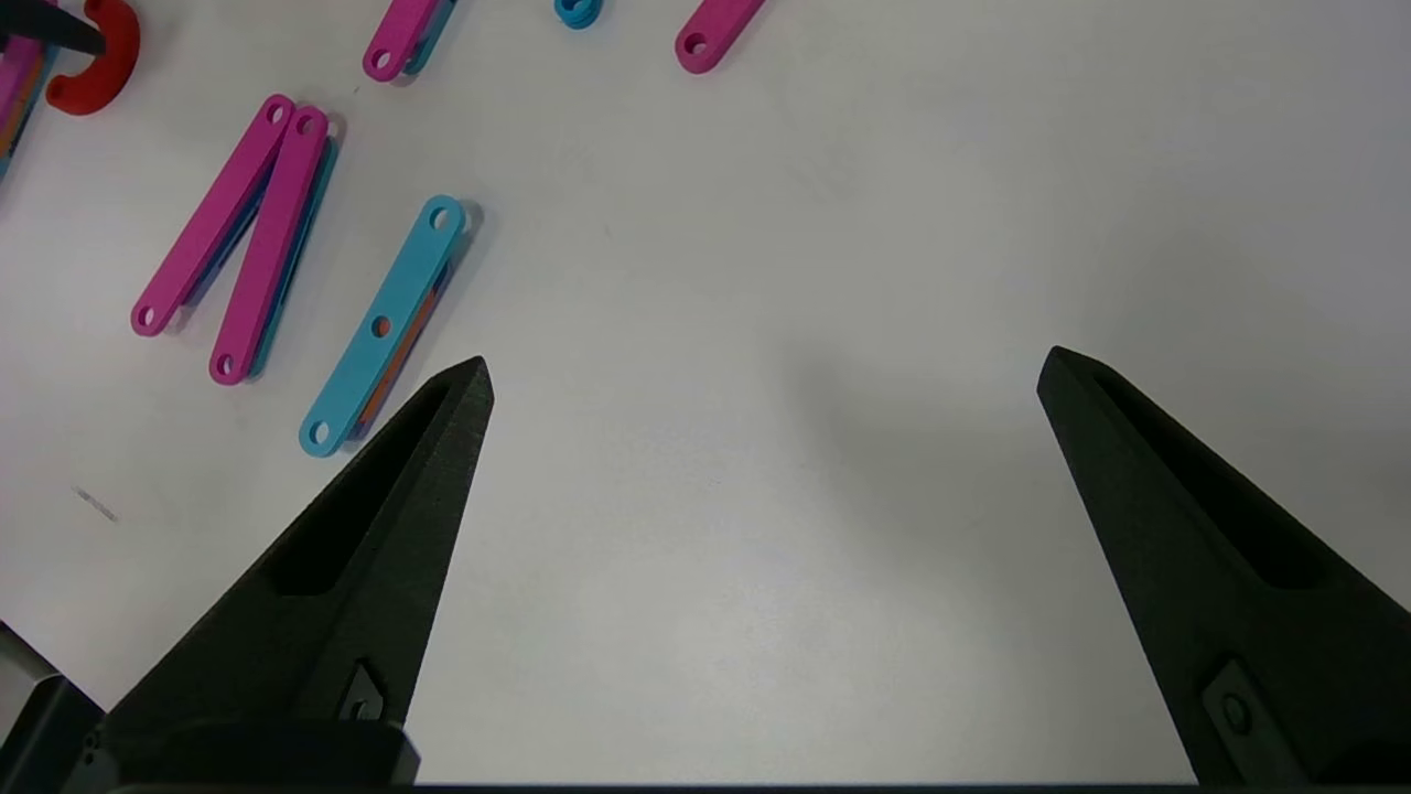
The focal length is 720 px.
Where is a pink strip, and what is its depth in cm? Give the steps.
Location: (233, 189)
Endpoints: (140, 334), (290, 100)
Size in pixels = √((290 − 140)² + (334 − 100)²) = 278 px
Actual size ≈ 12.9 cm
Distance = focal length × actual size ÷ size in pixels = 720 × 12.9 ÷ 278 = 33.4 cm
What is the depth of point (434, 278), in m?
0.290
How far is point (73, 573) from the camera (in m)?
0.336
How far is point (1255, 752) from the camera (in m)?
0.073
